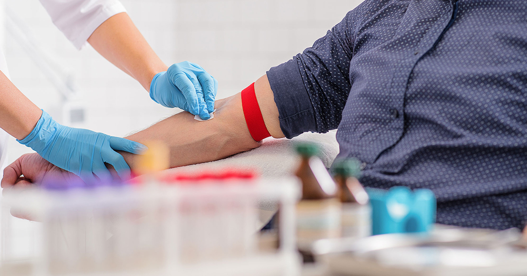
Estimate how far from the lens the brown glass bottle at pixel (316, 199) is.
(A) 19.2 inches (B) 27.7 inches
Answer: B
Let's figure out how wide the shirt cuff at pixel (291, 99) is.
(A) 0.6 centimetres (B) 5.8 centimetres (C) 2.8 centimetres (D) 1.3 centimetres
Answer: B
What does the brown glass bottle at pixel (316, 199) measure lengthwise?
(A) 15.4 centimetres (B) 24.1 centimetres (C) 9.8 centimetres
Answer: C
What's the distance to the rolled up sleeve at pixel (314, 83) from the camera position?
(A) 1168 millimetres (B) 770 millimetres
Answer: A
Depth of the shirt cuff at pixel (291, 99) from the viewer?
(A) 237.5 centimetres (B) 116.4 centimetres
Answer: B
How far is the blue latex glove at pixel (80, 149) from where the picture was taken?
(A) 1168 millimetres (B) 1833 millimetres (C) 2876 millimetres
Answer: A
